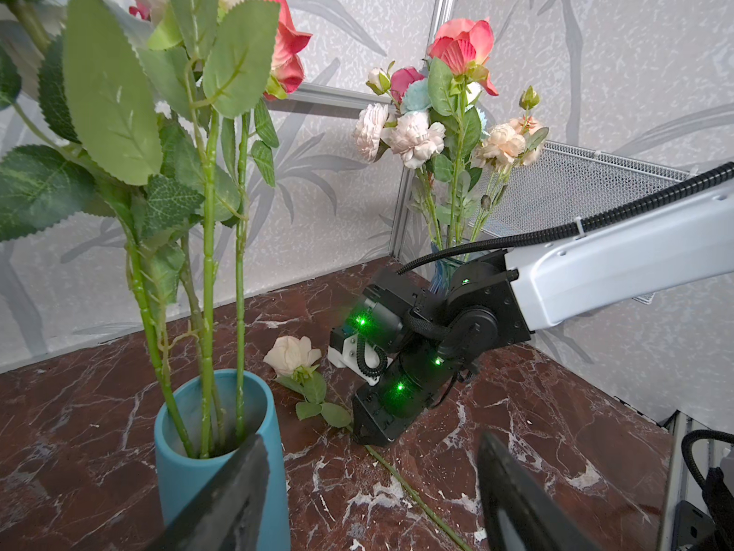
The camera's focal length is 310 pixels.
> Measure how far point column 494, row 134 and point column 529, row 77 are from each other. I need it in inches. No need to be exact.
11 inches
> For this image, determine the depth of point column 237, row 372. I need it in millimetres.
231 millimetres
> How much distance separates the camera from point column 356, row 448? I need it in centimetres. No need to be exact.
43 centimetres
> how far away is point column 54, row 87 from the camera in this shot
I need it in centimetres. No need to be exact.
13 centimetres
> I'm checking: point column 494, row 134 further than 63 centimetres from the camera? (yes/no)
No
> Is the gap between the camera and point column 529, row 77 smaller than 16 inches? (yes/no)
No
